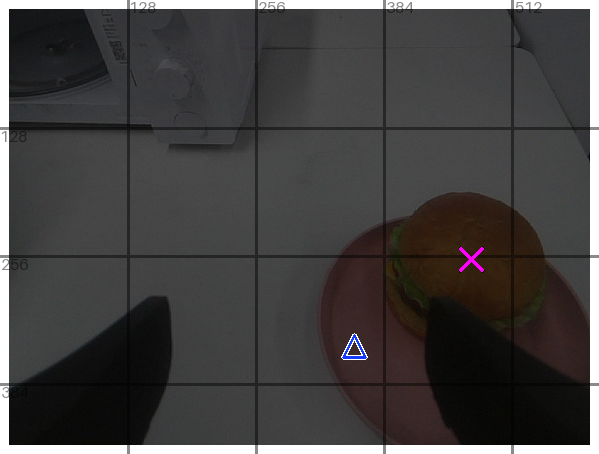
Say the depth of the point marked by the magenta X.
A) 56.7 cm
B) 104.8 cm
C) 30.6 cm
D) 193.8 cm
C
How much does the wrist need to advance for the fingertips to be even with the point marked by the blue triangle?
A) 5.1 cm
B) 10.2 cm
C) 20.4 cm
C
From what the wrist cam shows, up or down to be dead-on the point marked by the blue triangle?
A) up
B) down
B
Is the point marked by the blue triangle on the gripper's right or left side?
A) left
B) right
B
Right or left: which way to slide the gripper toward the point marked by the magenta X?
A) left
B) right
B
